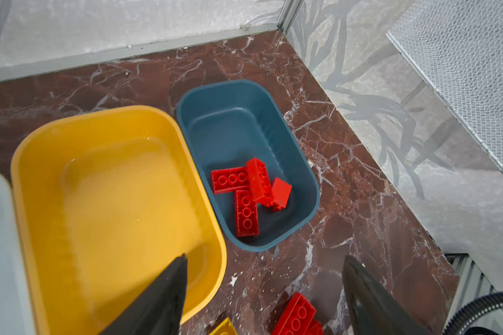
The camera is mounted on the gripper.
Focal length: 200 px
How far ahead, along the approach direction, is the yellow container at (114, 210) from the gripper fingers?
Approximately 15.1 centimeters
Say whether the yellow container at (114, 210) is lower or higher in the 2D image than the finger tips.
Higher
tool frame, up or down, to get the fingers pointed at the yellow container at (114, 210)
Down
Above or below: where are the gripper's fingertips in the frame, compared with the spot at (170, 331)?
Above
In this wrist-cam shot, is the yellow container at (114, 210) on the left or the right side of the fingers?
Left
